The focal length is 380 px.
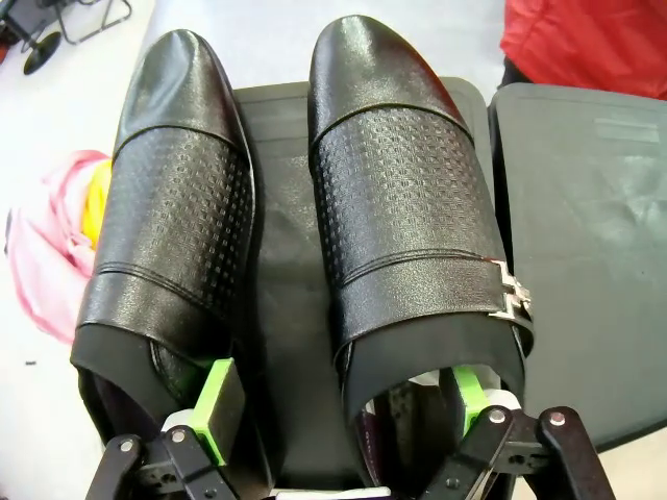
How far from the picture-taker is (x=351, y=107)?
154 mm

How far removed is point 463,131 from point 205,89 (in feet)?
0.421

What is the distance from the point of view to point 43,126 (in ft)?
5.085

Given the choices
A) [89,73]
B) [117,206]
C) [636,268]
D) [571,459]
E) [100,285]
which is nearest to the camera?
[571,459]

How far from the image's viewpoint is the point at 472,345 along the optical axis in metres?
0.111

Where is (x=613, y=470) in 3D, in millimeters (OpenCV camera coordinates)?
(262, 202, 243)

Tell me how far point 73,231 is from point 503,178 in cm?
59.7

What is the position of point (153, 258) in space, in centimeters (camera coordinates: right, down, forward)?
(-7.1, 0.1, 13.8)

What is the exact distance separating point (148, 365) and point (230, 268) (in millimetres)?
59

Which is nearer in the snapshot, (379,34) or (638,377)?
(379,34)

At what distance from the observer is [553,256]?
7.87 inches

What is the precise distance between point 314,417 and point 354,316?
0.384 feet

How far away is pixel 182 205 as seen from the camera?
0.150 metres

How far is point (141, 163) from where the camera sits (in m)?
0.155

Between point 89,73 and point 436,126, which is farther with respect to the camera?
point 89,73

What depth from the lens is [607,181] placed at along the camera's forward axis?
7.65 inches

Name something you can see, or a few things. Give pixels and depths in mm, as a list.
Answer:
- stand (282, 260): 210 mm

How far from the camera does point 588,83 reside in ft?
1.254
